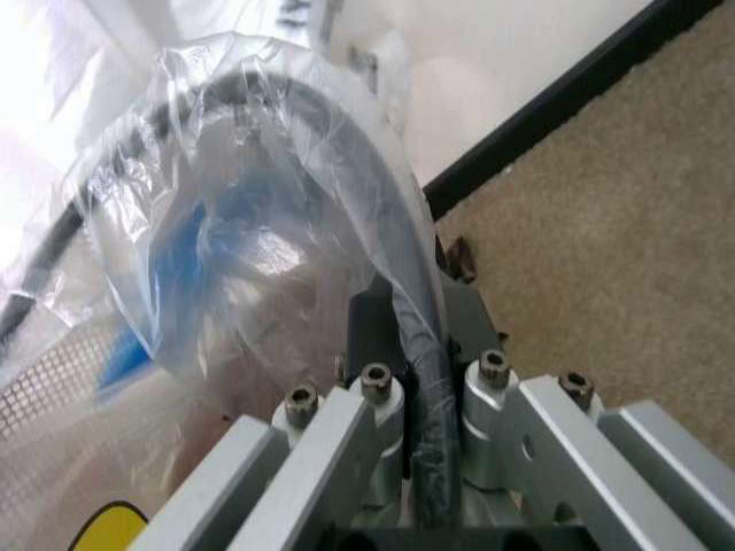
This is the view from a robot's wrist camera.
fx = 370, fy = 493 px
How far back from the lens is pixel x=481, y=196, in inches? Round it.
Approximately 19 in.

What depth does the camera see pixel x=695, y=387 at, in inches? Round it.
Approximately 12 in.

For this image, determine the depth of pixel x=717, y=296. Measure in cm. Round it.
Approximately 31 cm.

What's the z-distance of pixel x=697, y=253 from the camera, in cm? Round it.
Approximately 33 cm.

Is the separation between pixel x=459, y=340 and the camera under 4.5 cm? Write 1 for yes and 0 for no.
0

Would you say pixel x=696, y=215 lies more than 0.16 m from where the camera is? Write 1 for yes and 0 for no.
1

